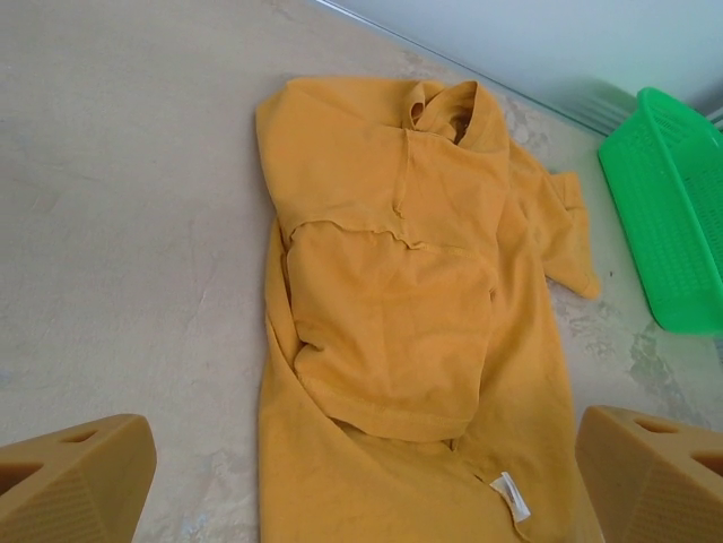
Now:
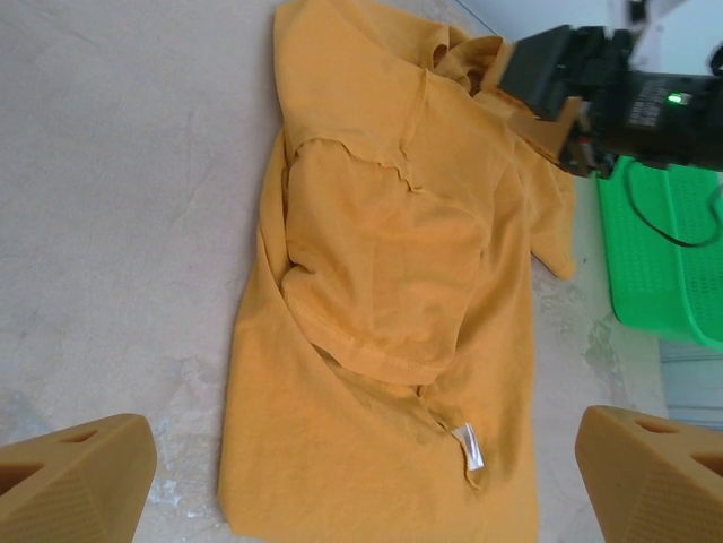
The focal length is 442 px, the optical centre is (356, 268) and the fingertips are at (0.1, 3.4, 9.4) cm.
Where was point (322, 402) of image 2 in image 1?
[351, 475]
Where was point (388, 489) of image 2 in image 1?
out of view
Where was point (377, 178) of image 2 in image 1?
[372, 244]
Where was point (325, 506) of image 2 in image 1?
out of view
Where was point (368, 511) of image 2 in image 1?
out of view
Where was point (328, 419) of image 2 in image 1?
[359, 491]
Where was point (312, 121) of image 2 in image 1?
[301, 207]
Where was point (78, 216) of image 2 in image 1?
[101, 338]
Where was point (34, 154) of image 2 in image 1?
[58, 290]
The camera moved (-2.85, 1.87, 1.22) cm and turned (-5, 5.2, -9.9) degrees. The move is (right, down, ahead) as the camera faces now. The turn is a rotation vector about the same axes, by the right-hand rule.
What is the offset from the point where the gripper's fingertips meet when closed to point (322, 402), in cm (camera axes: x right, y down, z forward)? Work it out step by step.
Same point in image 1: (351, 475)
Lens distortion: small
Corrected for the turn = (351, 475) rotated by (5, -5.2, 9.9) degrees = (280, 424)
Parallax in x = 280 - 322 = -42 px
Pixels from centre = 280 - 356 = -76 px
Depth = (focal length * move right - pixels from centre * move ahead) / parallax = (442 * (-2.85) - (-76) * 1.22) / (-42) = (-1259.7 - (-92.72)) / (-42) = -1166.98 / (-42) = 27.8 cm
Right of the camera = (x - centre x) * depth / focal length = (322 - 356) * 27.8 / 442 = -2.1 cm
Down from the camera = (y - centre y) * depth / focal length = (402 - 268) * 27.8 / 442 = 8.4 cm
Offset = (right, down, depth) - fingertips = (-2.1, 8.4, 27.8) - (0.1, 3.4, 9.4) = (-2.2, 5.0, 18.4) cm
Between the fingers? no
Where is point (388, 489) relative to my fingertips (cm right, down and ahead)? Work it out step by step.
Same point in image 1: out of view, so can't triangulate
Estimated depth ≈ 29.5 cm
Right of the camera = (x - centre x) * depth / focal length = (388 - 356) * 29.5 / 442 = 2.1 cm
Down from the camera = (y - centre y) * depth / focal length = (489 - 268) * 29.5 / 442 = 14.8 cm
Offset = (right, down, depth) - fingertips = (2.1, 14.8, 29.5) - (0.1, 3.4, 9.4) = (2.0, 11.4, 20.1) cm
Between the fingers? no
